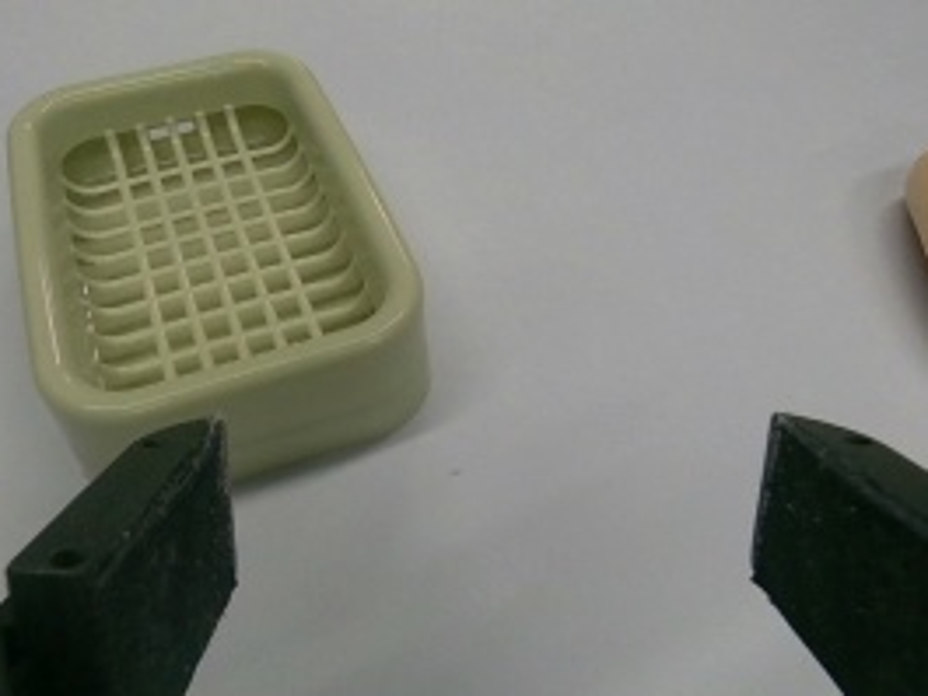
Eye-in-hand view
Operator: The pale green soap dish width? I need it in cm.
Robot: 8.4 cm.
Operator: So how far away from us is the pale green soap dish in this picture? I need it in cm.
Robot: 18.9 cm.
